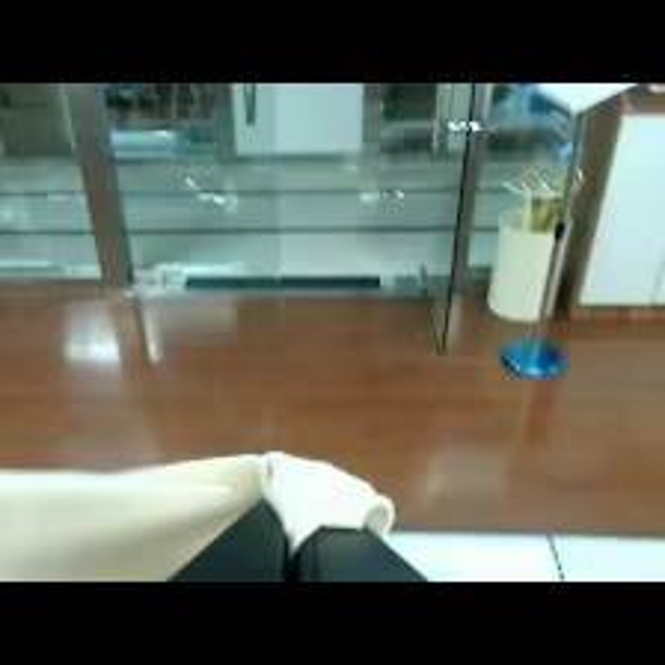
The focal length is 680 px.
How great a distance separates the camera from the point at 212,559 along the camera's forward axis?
141 mm
